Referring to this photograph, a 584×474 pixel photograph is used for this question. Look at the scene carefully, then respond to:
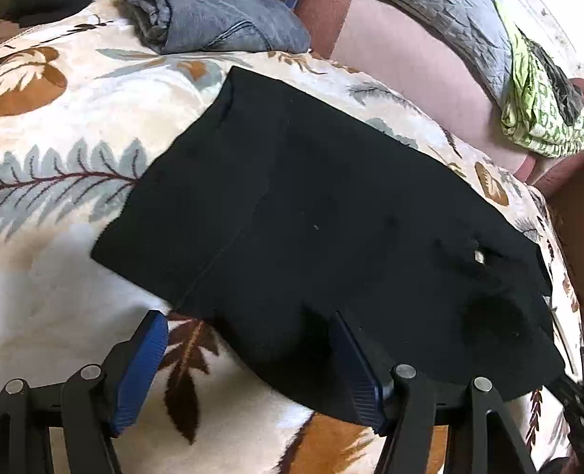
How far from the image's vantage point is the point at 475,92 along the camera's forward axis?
503 mm

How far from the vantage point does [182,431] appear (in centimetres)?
9.6

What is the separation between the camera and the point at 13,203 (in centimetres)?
10.3

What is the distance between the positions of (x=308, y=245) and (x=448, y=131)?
21.00 inches

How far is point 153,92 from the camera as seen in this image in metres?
0.17

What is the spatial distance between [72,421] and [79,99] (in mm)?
229

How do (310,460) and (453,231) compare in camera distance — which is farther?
(453,231)

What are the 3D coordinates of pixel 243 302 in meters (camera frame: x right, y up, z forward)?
(-0.023, -0.032, 0.136)

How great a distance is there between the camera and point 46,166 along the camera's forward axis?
0.12 meters

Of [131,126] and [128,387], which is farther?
[131,126]

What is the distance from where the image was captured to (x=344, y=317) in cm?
10.9

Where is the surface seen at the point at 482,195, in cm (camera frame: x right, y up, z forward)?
(31.7, 6.7, 39.5)

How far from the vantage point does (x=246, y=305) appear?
0.14 meters

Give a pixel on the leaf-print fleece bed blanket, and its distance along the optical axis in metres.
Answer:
(29, 260), 0.096 metres

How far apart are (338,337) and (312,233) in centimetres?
7.8

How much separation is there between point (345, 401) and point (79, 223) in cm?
16.8

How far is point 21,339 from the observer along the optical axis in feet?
0.26

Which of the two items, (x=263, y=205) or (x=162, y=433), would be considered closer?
(x=162, y=433)
